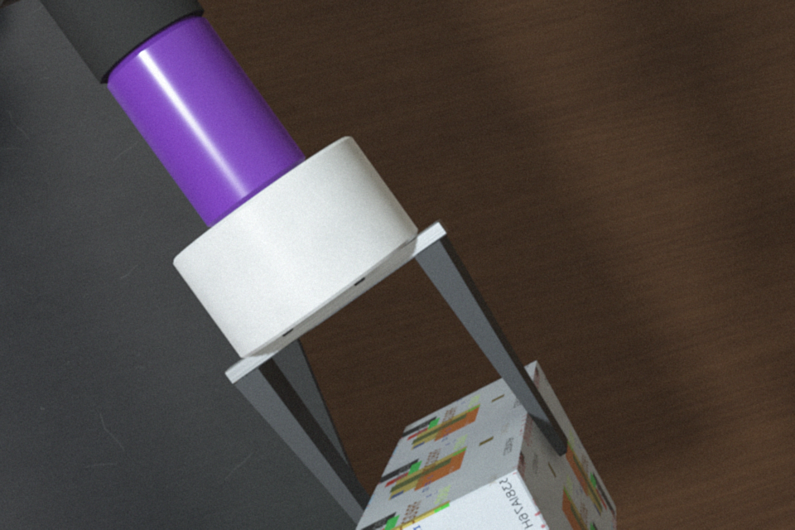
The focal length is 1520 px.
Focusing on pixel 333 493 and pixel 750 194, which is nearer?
pixel 333 493

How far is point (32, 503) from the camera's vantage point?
73.0cm

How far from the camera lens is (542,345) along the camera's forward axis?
1663mm

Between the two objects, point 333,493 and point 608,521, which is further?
point 608,521

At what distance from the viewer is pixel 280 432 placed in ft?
1.939

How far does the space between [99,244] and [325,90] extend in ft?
3.569

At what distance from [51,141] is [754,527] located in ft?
3.026

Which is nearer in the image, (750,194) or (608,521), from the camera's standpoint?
(608,521)

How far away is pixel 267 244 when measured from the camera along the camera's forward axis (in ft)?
1.802

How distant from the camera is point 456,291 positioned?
574mm

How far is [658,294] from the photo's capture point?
5.627 ft

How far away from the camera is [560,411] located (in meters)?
0.666

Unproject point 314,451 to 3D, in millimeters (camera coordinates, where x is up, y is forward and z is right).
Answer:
(-72, 591, -32)

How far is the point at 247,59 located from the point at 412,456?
4.497 ft

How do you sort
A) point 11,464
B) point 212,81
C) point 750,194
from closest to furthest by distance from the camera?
point 212,81
point 11,464
point 750,194

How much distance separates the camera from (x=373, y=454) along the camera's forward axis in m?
1.568

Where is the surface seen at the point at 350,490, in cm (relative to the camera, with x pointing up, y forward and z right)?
(-8.8, 59.5, -1.8)

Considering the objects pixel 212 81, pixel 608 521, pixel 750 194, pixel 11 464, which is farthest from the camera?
pixel 750 194

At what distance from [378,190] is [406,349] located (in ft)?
3.561

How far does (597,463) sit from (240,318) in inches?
41.70

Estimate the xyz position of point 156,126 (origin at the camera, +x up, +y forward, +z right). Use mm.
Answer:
(52, 571, -90)

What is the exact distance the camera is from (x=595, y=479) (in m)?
0.662

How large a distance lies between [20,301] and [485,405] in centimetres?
29.3
